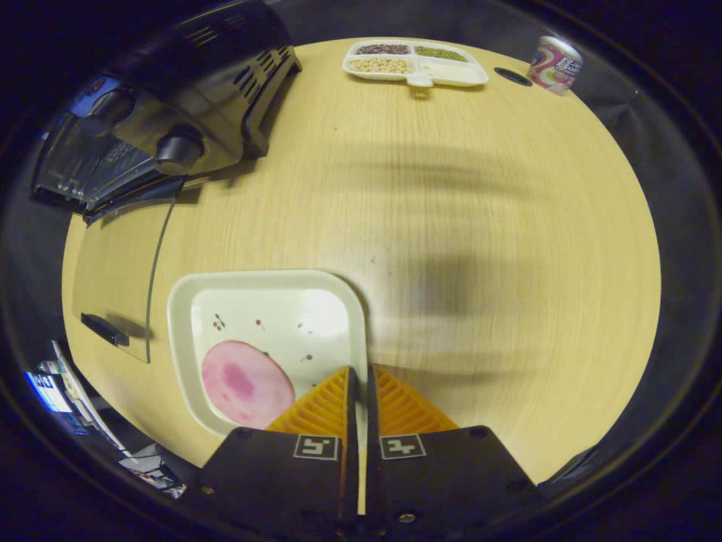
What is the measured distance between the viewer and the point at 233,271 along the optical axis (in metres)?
0.17

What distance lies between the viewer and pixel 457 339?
0.14 metres

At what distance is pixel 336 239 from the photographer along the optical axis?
15.9 cm

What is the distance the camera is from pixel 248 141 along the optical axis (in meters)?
0.15

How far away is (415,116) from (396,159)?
0.06 m

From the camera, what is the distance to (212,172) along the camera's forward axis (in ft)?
0.60

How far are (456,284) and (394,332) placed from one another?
0.171 ft

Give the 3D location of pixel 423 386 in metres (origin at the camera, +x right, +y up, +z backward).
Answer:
(0.042, -0.086, -0.139)

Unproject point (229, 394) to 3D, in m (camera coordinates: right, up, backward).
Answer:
(-0.105, -0.112, -0.147)

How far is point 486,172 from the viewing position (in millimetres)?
153

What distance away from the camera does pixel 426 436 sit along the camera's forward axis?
6.4 centimetres

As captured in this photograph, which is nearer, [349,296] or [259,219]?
[349,296]

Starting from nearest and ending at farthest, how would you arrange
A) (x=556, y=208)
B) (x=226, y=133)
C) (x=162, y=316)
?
(x=226, y=133) → (x=556, y=208) → (x=162, y=316)

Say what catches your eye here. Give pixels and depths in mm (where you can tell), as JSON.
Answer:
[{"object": "oven", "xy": [175, 114]}, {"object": "plate", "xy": [265, 301], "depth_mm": 155}]

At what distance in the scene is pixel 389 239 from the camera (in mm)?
155

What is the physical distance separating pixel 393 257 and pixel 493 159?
0.13 meters

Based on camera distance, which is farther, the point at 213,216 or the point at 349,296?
the point at 213,216

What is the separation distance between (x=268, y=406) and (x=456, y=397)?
0.14 metres
